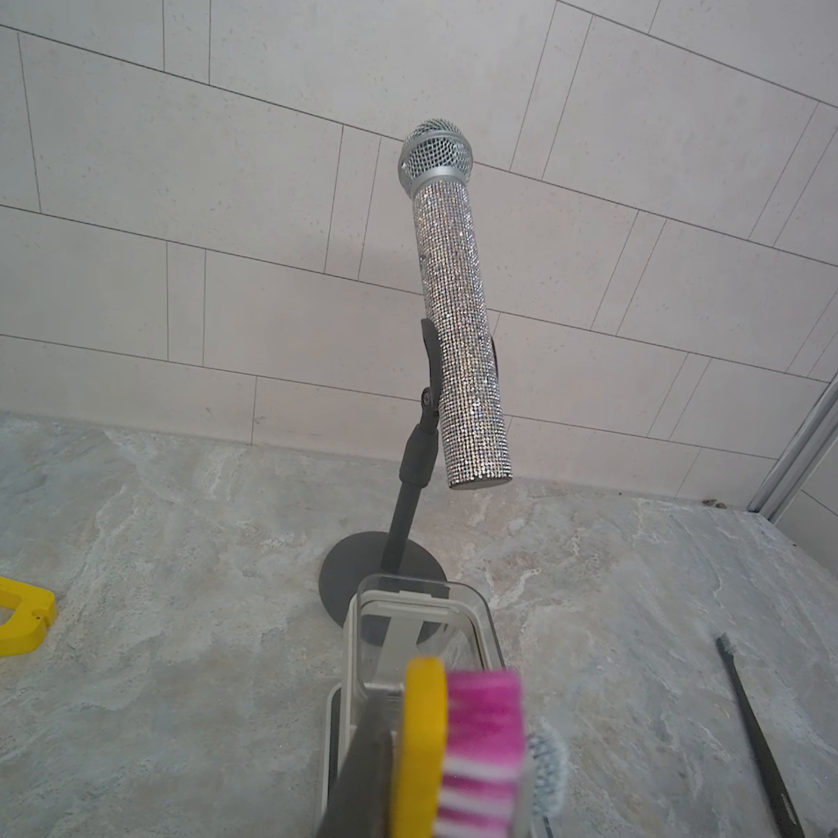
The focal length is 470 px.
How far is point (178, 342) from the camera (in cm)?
50.5
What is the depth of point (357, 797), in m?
0.066
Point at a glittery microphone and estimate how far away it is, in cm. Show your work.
Position in the image: (435, 155)
Edge pixels: (429, 120), (476, 487)
Size in pixels = √((476 − 429)² + (487 − 120)²) = 370 px
Real size ≈ 21.9 cm
Depth = focal length × real size ÷ size in pixels = 470 × 21.9 ÷ 370 = 27.8 cm
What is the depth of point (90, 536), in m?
0.381
